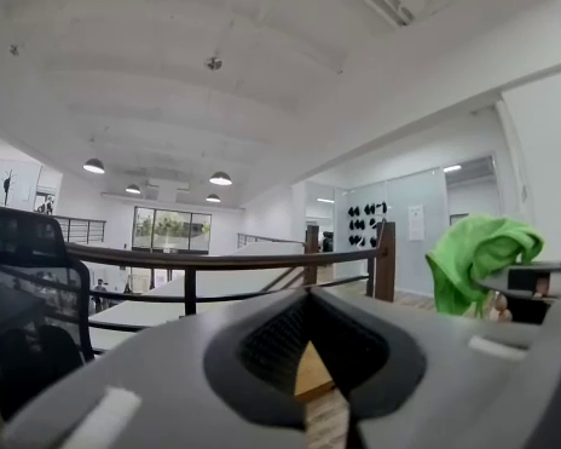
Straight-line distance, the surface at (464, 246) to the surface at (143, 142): 5.91 meters.
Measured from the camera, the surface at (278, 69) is 2.27 meters away.
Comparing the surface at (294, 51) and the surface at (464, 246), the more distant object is the surface at (294, 51).
